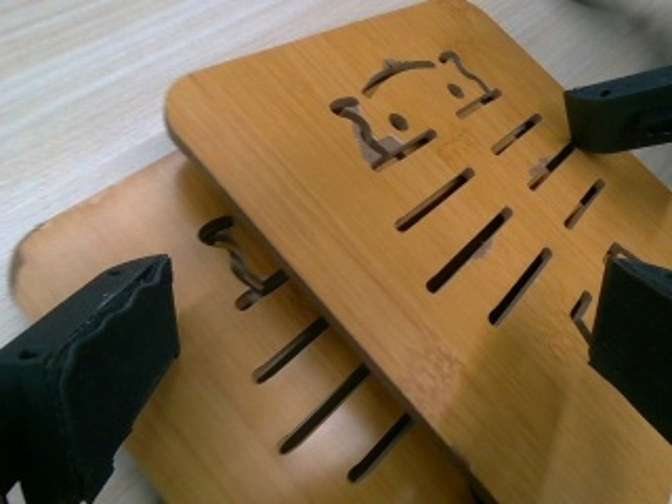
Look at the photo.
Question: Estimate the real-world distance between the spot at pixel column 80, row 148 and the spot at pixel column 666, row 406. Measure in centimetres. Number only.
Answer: 14.1

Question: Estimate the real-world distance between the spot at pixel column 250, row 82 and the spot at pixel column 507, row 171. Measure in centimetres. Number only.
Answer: 7.6

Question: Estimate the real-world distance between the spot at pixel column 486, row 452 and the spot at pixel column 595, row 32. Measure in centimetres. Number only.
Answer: 19.4

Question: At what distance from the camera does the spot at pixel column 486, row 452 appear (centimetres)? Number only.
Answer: 9.1

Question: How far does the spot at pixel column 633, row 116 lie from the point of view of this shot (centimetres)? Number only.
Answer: 13.4

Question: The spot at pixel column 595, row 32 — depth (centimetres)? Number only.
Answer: 19.8

